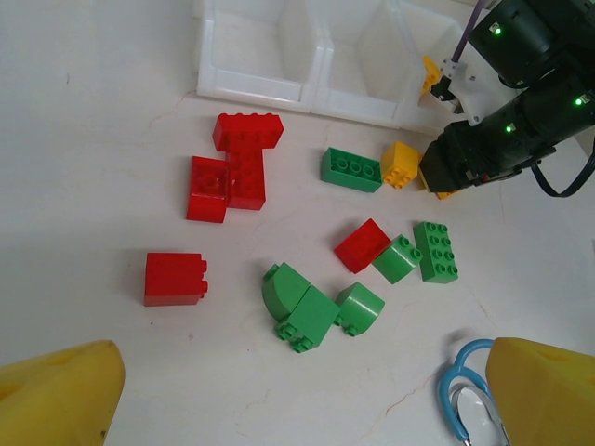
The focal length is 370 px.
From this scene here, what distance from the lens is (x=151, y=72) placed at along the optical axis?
368mm

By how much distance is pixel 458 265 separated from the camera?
1.360ft

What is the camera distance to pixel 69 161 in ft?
0.977

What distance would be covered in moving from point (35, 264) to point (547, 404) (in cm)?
30.0

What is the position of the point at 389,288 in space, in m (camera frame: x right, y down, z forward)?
(0.091, 0.066, 0.363)

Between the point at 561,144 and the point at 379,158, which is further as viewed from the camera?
the point at 561,144

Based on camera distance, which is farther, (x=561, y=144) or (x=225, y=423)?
(x=561, y=144)

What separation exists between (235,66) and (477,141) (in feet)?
0.900

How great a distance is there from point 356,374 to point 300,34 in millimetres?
352

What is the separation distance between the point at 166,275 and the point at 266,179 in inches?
5.76

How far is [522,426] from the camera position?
3.19 inches

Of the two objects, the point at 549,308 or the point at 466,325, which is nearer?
the point at 466,325

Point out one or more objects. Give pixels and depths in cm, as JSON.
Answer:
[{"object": "blue stethoscope", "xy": [469, 390], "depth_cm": 34.7}, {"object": "white three-compartment tray", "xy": [261, 88], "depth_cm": 36.7}, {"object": "lone red lego", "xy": [174, 277], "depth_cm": 25.9}]

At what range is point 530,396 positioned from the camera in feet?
0.255

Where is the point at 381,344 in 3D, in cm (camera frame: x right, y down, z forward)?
(7.7, 11.2, 33.4)

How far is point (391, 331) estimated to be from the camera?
34.4cm

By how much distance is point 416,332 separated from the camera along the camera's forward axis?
1.162 feet

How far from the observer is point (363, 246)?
34.8cm
